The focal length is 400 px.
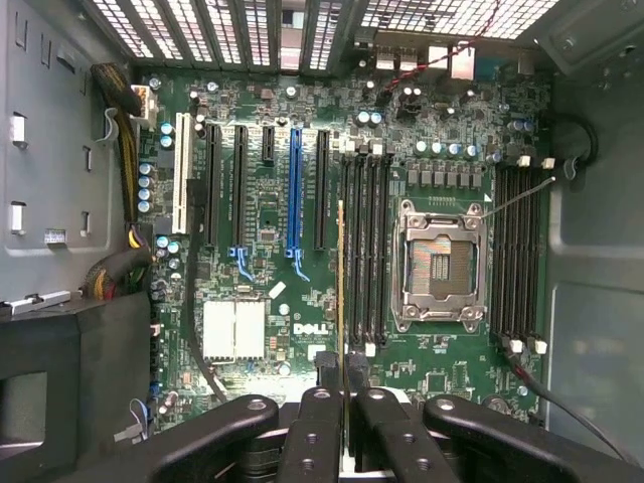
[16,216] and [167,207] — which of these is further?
[167,207]

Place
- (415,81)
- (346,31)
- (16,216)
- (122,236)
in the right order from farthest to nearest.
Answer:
1. (415,81)
2. (122,236)
3. (346,31)
4. (16,216)

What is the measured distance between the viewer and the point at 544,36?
260 mm

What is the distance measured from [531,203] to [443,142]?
8.8 centimetres

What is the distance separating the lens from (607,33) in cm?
22.7

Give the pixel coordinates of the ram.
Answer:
(341, 281)

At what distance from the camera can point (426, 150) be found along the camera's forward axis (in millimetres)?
310

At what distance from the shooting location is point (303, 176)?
302 millimetres

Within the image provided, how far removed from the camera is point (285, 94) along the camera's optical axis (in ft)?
0.986

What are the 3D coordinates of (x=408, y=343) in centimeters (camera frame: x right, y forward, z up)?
(6.9, 31.1, -7.6)

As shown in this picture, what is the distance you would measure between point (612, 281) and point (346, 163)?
7.83 inches

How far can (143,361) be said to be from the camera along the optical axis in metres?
0.255

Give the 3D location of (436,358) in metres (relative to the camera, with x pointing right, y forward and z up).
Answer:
(0.092, 0.314, -0.089)

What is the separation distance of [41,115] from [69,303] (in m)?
0.093

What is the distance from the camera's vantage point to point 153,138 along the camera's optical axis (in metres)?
0.291

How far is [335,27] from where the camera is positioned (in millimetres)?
233

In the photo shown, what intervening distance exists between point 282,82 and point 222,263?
0.145 meters

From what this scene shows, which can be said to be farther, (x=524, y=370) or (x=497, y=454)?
(x=524, y=370)
